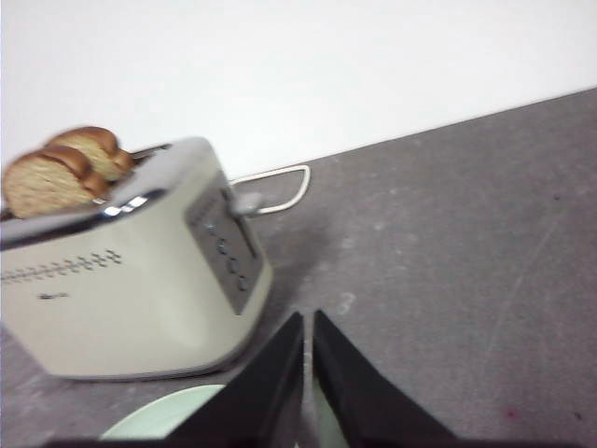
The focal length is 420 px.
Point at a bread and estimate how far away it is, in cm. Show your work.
Position in the image: (54, 177)
Edge pixels: (44, 148), (60, 208)
Size in pixels = √((60 − 44)² + (208 − 148)²) = 62 px
Physical size ≈ 4.9 cm
Distance from the camera = focal length × physical size / size in pixels = 420 × 4.9 / 62 = 33.2 cm
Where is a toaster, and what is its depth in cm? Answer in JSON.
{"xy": [142, 284], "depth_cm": 32.4}
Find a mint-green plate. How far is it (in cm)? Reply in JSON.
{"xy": [159, 417], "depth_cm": 33.8}
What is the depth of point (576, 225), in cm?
39.5
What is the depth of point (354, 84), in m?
0.691
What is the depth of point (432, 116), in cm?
69.9
